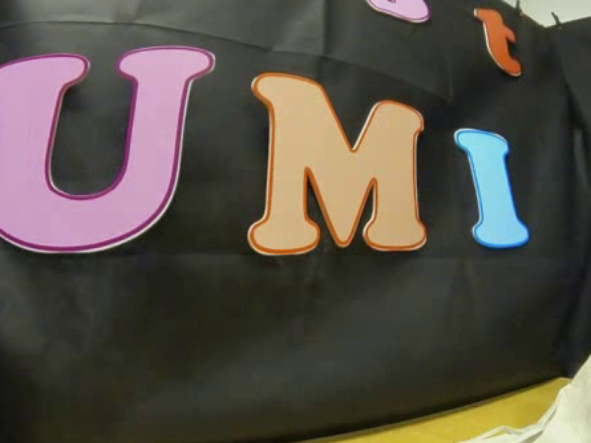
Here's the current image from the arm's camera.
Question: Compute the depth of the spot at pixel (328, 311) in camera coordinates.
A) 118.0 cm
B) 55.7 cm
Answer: B)

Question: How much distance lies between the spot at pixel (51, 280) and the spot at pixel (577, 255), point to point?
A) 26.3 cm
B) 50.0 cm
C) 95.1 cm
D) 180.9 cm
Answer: C)

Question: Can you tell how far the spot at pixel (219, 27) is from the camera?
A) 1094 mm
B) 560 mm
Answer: B)

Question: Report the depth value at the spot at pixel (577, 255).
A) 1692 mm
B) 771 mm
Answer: B)

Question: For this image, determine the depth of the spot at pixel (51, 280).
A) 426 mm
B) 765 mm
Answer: A)

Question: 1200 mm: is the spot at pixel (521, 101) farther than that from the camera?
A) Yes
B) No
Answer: B)

